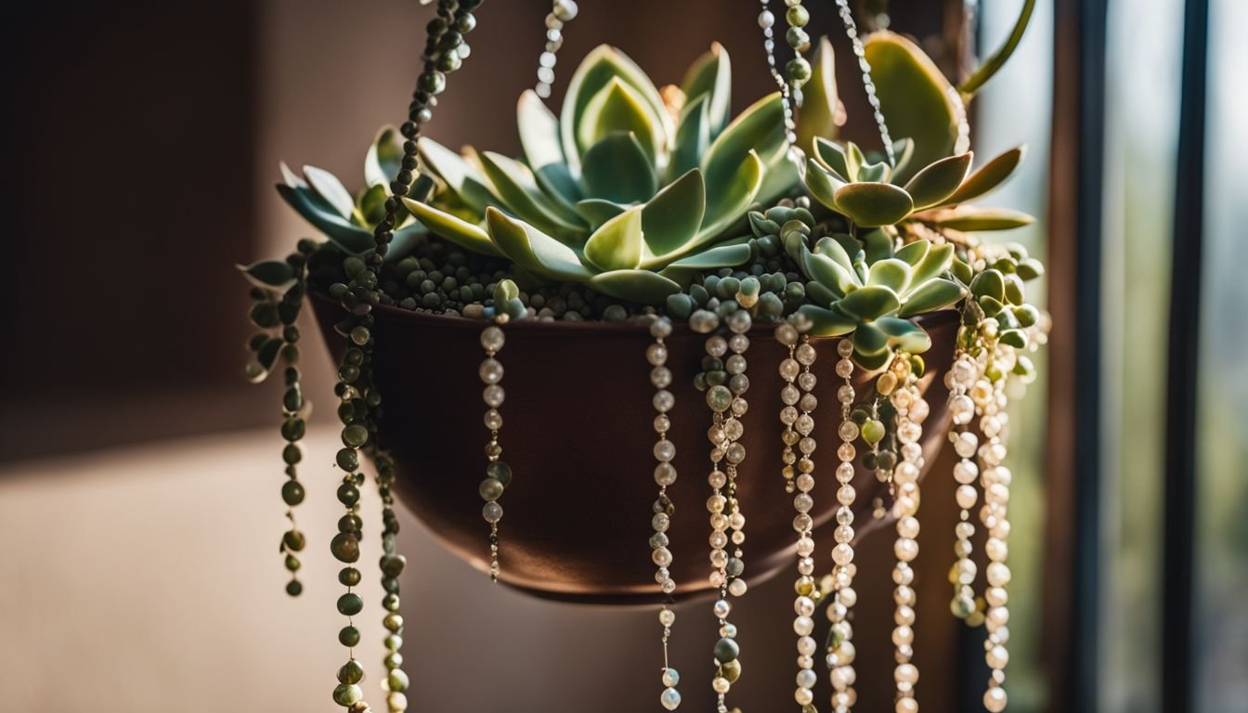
which farther the trailing beaded stem at <492, 445> or the bead chain at <965, 484>: The bead chain
the brown ceramic pot camera depth: 460 mm
the thick succulent leaf at <913, 97> distance from lens: 559 mm
closer: the pot rim or the echeveria rosette at <621, 180>: The pot rim
depth to point <1219, 100>: 744 mm
distance from camera to point <617, 542>: 478 mm
